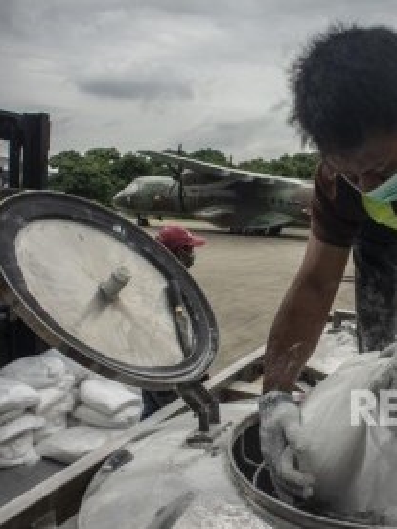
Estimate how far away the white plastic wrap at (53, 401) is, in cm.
359.6
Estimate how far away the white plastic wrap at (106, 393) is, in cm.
367.6
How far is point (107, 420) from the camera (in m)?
3.678
